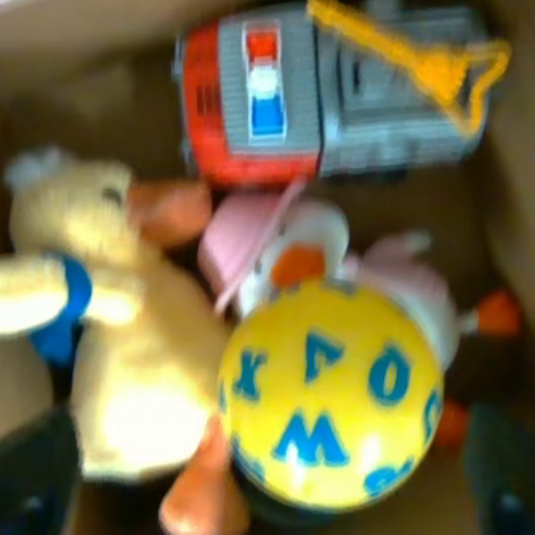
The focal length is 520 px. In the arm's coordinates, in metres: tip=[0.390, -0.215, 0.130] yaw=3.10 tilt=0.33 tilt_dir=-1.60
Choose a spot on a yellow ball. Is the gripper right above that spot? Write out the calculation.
Yellow ball: at (332, 382)
Going straight down, the gripper lands at: (272, 356)
Gap right in the image ≈ 0.016 m
Gap up in the image ≈ -0.004 m
Image right, in the arm's axes = (cos(yaw), sin(yaw)) = (cos(3.10), sin(3.10)) = (-0.999, 0.042)
Image up, in the arm's axes = (-sin(yaw), cos(yaw)) = (-0.042, -0.999)
Move = gap right · image right + gap up · image up = 0.016 · (-0.999, 0.042) + (-0.004) · (-0.042, -0.999) = (-0.016, 0.005) m
New position = tip + move = (0.390, -0.215) + (-0.016, 0.005) = (0.374, -0.210) m
Distance to move = √((-0.016)² + 0.005²) = 0.017 m
Lined up (within 0.02 m)? 0.017 < 0.02, so yes
